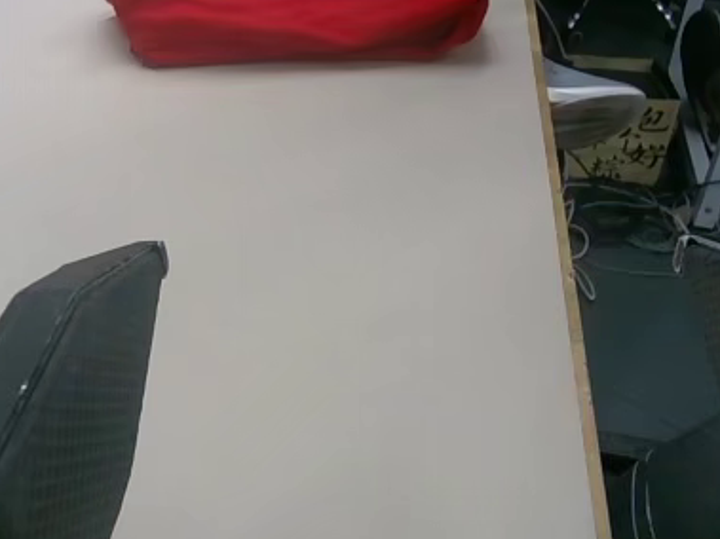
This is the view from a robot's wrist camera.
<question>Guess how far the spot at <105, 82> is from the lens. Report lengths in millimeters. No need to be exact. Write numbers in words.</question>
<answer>Three hundred ninety-four millimetres</answer>
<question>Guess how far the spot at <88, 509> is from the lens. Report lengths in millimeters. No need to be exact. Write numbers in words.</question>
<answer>Seventy-four millimetres</answer>
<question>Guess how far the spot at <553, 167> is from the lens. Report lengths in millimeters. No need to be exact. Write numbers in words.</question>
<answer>Three hundred forty millimetres</answer>
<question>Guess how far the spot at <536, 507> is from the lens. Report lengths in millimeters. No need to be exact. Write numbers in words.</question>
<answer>Two hundred five millimetres</answer>
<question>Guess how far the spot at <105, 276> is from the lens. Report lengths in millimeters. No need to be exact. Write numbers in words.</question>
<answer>Eighty-one millimetres</answer>
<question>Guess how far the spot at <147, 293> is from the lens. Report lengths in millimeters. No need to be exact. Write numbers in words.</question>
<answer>Ninety-four millimetres</answer>
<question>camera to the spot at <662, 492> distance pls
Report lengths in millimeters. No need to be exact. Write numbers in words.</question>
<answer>Three hundred ninety-three millimetres</answer>
